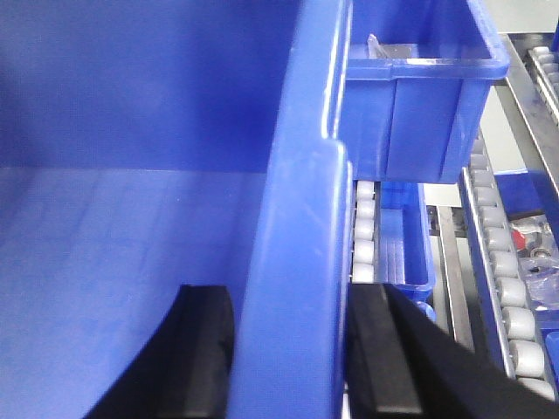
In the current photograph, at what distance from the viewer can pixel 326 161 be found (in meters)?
0.118

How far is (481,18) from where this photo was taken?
480 millimetres

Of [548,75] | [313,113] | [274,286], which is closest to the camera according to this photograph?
[274,286]

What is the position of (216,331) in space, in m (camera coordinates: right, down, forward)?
(-0.013, 0.028, 0.091)

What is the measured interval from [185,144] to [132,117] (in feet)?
0.130

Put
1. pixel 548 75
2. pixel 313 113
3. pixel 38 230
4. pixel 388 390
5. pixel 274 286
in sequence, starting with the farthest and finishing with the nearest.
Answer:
pixel 548 75 → pixel 38 230 → pixel 313 113 → pixel 274 286 → pixel 388 390

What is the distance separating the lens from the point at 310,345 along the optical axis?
88mm

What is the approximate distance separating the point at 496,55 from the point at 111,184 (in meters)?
0.373

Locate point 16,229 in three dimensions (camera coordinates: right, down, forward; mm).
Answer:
(-190, 23, 317)

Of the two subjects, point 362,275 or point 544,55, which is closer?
point 362,275

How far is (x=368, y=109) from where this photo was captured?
0.478m

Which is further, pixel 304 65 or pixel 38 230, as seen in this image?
pixel 38 230

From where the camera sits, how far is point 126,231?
308 millimetres

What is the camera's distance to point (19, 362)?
263 millimetres

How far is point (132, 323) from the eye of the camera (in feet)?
0.887

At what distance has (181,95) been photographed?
27.2 cm

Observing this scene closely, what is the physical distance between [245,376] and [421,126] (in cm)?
45.1

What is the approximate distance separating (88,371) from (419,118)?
39.8 centimetres

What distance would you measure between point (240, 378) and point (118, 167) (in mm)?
282

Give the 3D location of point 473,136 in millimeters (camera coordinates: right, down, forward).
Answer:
(221, -68, 488)

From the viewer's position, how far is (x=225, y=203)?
31.7 cm

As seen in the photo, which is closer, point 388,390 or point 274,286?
point 388,390

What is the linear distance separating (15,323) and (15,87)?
0.152 m
